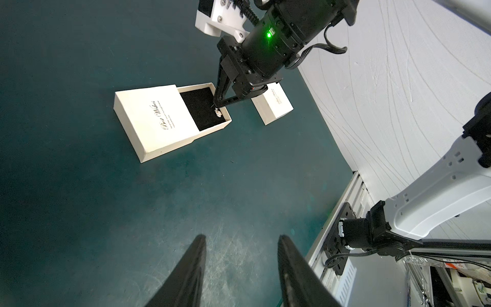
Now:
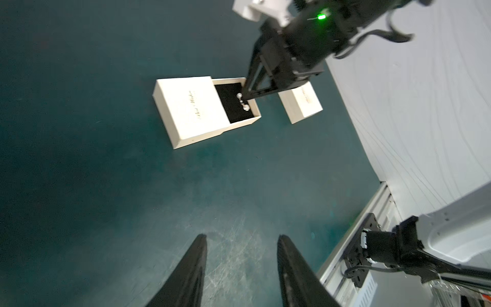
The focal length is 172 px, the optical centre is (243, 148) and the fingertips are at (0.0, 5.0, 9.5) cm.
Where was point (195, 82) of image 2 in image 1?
[159, 92]
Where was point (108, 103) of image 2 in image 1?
[61, 121]
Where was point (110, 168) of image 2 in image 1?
[67, 192]
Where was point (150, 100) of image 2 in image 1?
[111, 113]
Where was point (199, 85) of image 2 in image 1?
[163, 94]
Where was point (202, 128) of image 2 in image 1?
[170, 138]
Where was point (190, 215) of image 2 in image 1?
[163, 229]
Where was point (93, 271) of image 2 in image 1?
out of view
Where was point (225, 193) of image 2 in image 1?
[201, 202]
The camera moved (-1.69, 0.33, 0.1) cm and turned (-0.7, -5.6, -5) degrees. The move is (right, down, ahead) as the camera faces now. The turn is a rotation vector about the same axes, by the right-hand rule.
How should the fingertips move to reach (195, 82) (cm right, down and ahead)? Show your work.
Same point in image 1: (159, 92)
Lens distortion: small, but non-square pixels can throw off triangulation
Estimated depth ≈ 23.8 cm
Right of the camera ≈ -6.6 cm
Down from the camera ≈ -8.5 cm
Offset = (right, down, depth) - fingertips = (-6.6, -8.5, 23.8) - (0.0, 5.0, 9.5) = (-6.6, -13.5, 14.3) cm
Between the fingers? no
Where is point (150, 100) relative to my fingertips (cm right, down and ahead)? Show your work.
Same point in image 1: (111, 113)
Lens distortion: small, but non-square pixels can throw off triangulation
Estimated depth ≈ 23.1 cm
Right of the camera ≈ -12.4 cm
Down from the camera ≈ -6.0 cm
Offset = (right, down, depth) - fingertips = (-12.4, -6.0, 23.1) - (0.0, 5.0, 9.5) = (-12.4, -11.0, 13.6) cm
Between the fingers? no
